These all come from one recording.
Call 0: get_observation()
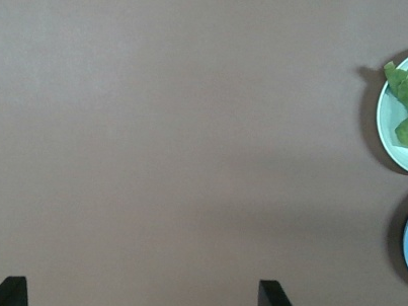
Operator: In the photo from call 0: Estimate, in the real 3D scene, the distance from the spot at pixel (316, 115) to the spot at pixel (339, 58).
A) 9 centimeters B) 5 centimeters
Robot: A
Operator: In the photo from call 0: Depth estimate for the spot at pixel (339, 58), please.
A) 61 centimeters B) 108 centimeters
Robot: A
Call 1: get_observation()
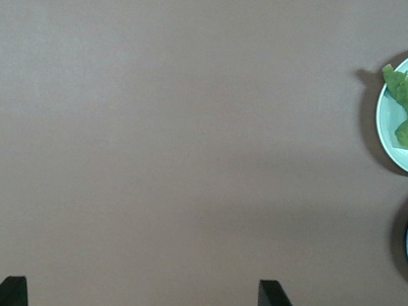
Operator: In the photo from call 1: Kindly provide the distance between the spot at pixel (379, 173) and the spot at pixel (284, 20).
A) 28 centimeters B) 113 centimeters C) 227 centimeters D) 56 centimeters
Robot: A
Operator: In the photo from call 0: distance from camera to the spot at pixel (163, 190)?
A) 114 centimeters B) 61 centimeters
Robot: B
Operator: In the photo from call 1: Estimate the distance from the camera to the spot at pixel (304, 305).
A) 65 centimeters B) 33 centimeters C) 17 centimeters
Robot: A
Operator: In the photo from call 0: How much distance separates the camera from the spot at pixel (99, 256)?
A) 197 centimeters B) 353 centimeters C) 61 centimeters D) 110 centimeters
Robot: C
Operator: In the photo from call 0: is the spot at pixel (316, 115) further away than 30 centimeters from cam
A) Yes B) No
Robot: A
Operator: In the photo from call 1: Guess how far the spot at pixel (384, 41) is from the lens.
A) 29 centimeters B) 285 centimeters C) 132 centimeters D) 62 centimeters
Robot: D
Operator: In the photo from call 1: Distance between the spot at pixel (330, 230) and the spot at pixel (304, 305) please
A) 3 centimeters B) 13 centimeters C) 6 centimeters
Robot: B
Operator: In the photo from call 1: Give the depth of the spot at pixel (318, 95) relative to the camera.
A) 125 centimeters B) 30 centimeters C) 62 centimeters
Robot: C
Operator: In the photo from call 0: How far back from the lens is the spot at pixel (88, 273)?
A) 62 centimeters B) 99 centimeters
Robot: A
